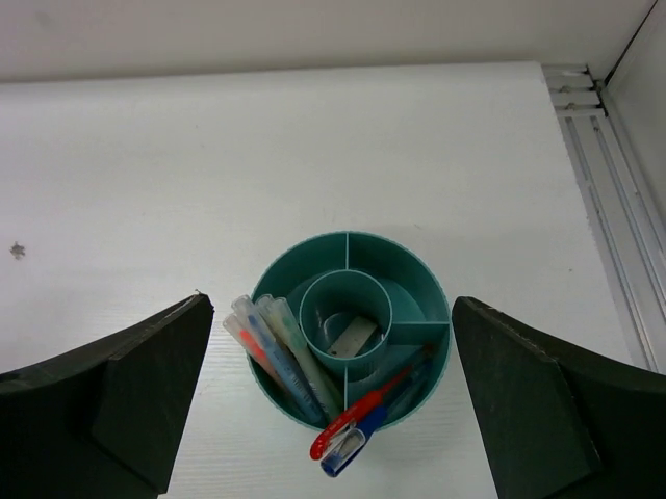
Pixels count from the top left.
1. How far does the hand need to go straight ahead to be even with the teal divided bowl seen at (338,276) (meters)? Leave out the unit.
0.090
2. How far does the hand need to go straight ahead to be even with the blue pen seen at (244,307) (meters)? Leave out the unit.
0.065
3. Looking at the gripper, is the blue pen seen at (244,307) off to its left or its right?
left
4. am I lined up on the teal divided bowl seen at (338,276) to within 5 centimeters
no
